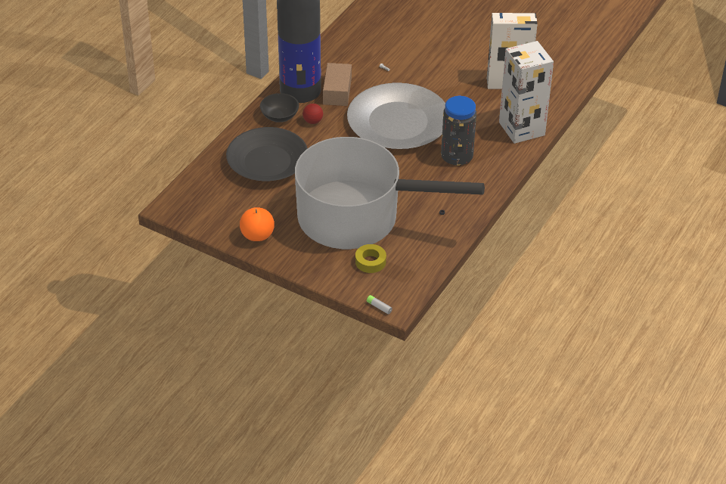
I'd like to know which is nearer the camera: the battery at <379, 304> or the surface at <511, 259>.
the battery at <379, 304>
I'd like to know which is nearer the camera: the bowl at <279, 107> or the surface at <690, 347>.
the bowl at <279, 107>
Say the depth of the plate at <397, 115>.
~3.33 m
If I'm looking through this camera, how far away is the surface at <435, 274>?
~3.00 m
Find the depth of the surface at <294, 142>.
~3.24 m
